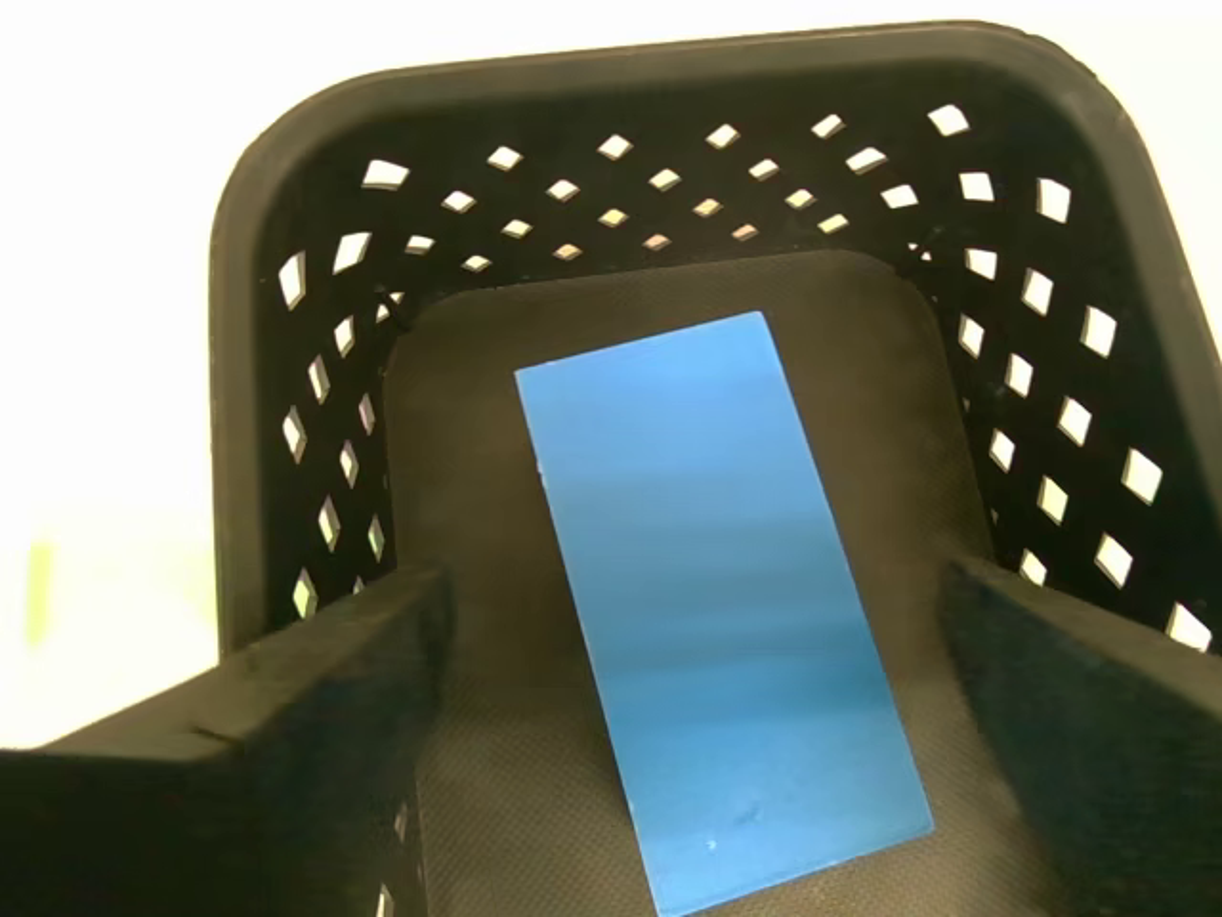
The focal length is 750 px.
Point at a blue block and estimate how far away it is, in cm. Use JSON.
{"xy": [760, 749], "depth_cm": 10.4}
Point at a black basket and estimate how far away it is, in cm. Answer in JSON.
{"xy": [930, 199], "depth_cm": 14.6}
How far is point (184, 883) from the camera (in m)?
0.053
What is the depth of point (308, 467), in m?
0.114
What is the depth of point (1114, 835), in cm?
7.4
